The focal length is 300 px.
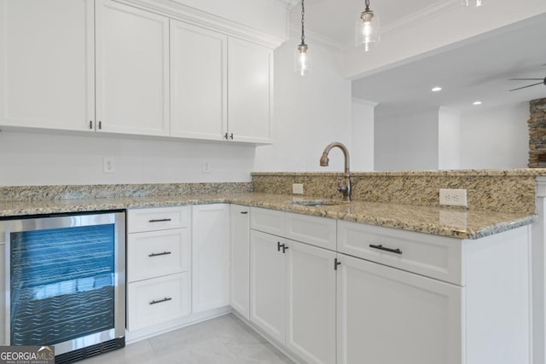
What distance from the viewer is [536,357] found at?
123cm

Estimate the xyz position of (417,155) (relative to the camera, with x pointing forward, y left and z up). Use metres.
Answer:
(7.03, -3.41, 0.62)

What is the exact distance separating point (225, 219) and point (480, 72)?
440cm

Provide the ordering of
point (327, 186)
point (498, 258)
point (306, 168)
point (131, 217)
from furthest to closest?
point (306, 168)
point (327, 186)
point (131, 217)
point (498, 258)

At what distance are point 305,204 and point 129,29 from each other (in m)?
1.72

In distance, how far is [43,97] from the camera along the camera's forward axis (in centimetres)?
179

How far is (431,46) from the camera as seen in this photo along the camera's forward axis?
9.26 ft

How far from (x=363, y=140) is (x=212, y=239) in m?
4.27

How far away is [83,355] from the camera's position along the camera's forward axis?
1.72 metres

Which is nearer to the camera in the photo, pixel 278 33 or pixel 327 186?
pixel 327 186

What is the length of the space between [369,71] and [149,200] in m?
2.82

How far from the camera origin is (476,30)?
2.50m

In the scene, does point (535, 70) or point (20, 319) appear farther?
point (535, 70)

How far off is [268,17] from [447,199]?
7.00ft

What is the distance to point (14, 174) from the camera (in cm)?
197

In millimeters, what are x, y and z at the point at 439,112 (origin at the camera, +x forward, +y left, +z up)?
(6676, -3737, 1548)

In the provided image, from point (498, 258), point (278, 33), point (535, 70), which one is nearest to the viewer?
point (498, 258)

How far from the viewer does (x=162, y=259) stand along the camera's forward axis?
197 cm

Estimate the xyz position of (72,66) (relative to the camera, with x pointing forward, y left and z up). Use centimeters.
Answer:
(186, 126, 72)

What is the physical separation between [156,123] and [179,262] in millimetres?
1010

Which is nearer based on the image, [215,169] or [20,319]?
[20,319]

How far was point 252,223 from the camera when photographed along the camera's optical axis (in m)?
1.99

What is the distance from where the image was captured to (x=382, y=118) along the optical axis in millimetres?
7648
